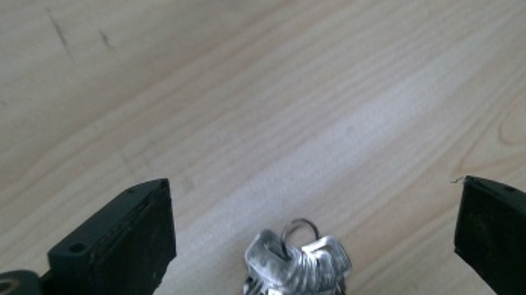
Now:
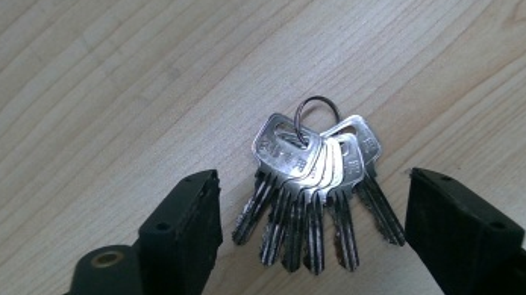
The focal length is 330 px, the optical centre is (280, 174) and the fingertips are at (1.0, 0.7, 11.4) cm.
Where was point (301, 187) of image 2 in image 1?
[282, 293]
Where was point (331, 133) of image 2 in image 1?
[310, 250]
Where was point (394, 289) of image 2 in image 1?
out of view
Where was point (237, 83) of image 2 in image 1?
[238, 200]
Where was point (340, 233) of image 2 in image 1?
out of view
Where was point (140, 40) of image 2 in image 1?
[166, 157]
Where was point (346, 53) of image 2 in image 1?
[328, 184]
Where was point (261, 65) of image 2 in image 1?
[259, 188]
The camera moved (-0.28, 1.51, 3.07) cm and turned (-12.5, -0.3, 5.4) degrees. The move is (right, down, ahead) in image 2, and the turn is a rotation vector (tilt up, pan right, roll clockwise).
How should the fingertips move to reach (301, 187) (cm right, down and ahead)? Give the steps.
Match in image 1: (282, 293)
Lens distortion: small
Corrected for the turn = (282, 293) rotated by (12.5, 0.3, -5.4) degrees = (291, 216)
Parallax in y = 216 - 187 = 29 px
Pixels from centre = 216 - 174 = 42 px
Depth = (focal length × move down - pixels from centre × move ahead) / parallax = (330 × 1.51 - 42 × 3.07) / 29 = (498.3 - 128.94) / 29 = 369.36 / 29 = 12.7 cm
Right of the camera = (x - centre x) × depth / focal length = (301 - 280) × 12.7 / 330 = 0.8 cm
Down from the camera = (y - centre y) × depth / focal length = (187 - 174) × 12.7 / 330 = 0.5 cm
Offset = (right, down, depth) - fingertips = (0.8, 0.5, 12.7) - (1.0, 0.7, 11.4) = (-0.2, -0.2, 1.3) cm
Between the fingers? maybe
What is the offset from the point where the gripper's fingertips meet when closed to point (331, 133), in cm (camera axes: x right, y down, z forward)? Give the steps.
Match in image 1: (310, 250)
Lens distortion: small
Corrected for the turn = (310, 250) rotated by (12.5, 0.3, -5.4) degrees = (314, 174)
Parallax in y = 174 - 133 = 41 px
Pixels from centre = 174 - 174 = 0 px
Depth = (focal length × move down - pixels from centre × move ahead) / parallax = (330 × 1.51 - 0 × 3.07) / 41 = (498.3 - 0) / 41 = 498.3 / 41 = 12.2 cm
Right of the camera = (x - centre x) × depth / focal length = (331 - 280) × 12.2 / 330 = 1.9 cm
Down from the camera = (y - centre y) × depth / focal length = (133 - 174) × 12.2 / 330 = -1.5 cm
Offset = (right, down, depth) - fingertips = (1.9, -1.5, 12.2) - (1.0, 0.7, 11.4) = (0.9, -2.2, 0.8) cm
Between the fingers? no
